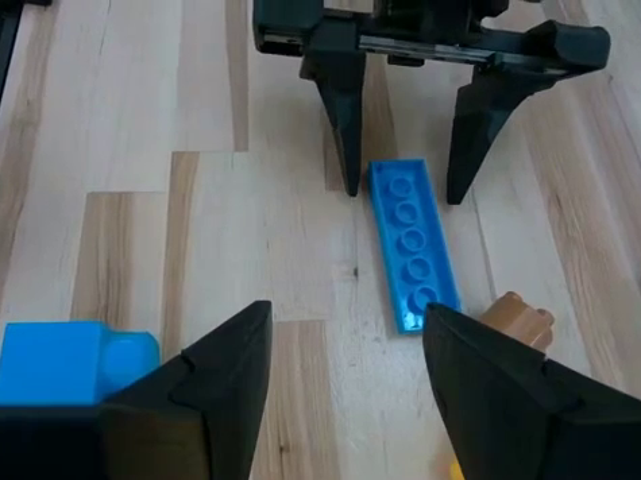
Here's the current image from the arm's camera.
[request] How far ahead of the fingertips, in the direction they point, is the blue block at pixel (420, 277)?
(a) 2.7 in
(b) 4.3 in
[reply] (b) 4.3 in
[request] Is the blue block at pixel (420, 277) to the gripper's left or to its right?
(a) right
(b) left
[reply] (a) right
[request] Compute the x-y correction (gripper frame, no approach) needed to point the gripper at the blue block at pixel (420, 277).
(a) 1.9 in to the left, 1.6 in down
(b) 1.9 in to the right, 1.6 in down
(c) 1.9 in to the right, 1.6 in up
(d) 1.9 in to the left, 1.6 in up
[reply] (b) 1.9 in to the right, 1.6 in down
